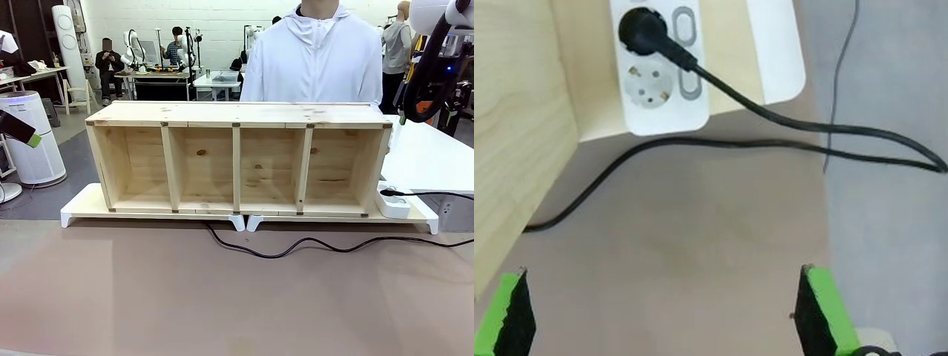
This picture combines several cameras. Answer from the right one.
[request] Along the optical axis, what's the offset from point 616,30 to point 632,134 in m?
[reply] Relative to point 616,30, point 632,134 is further back by 0.113 metres.
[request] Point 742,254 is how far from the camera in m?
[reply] The depth at point 742,254 is 0.525 metres.
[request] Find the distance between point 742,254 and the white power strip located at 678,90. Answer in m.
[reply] Measured in 3D, the distance from point 742,254 to the white power strip located at 678,90 is 0.220 metres.
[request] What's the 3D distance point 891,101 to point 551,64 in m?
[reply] The Euclidean distance from point 891,101 to point 551,64 measures 1.357 metres.
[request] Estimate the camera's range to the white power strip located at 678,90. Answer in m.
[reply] From where the picture was taken, the white power strip located at 678,90 is about 0.377 metres away.
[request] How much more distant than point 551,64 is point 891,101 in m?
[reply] The depth gap between point 551,64 and the farther point 891,101 is 1.143 metres.
